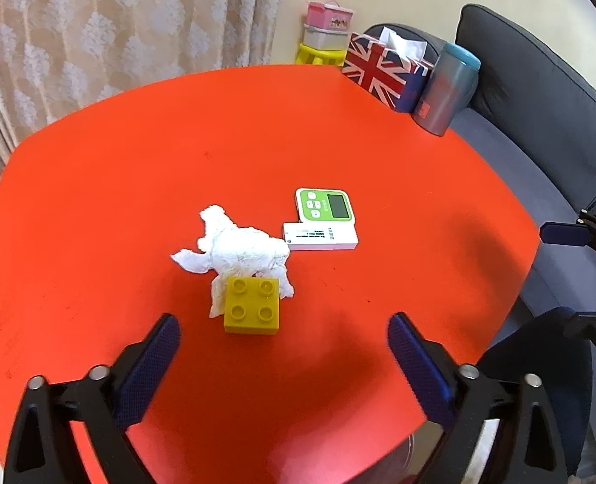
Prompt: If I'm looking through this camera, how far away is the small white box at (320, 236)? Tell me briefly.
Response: 19.6 centimeters, roughly.

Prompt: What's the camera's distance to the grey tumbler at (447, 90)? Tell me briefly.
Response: The grey tumbler at (447, 90) sits about 30.3 centimeters away.

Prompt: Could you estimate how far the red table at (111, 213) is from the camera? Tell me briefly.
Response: It's about 18.2 centimeters away.

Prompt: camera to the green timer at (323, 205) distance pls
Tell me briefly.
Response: It's roughly 21.7 centimeters from the lens.

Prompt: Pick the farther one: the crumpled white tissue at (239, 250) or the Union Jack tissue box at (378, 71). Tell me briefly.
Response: My answer is the Union Jack tissue box.

